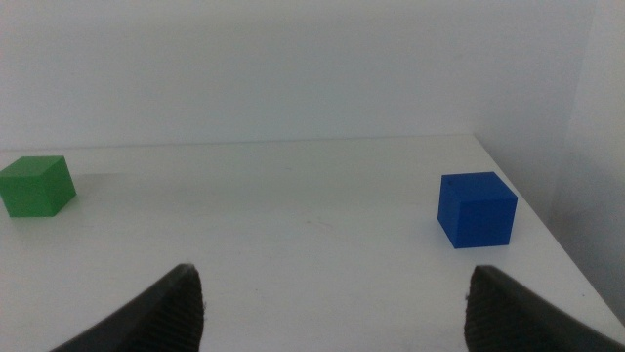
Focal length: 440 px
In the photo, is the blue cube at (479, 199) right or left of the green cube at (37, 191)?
right
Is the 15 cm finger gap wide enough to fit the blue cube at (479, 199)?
yes
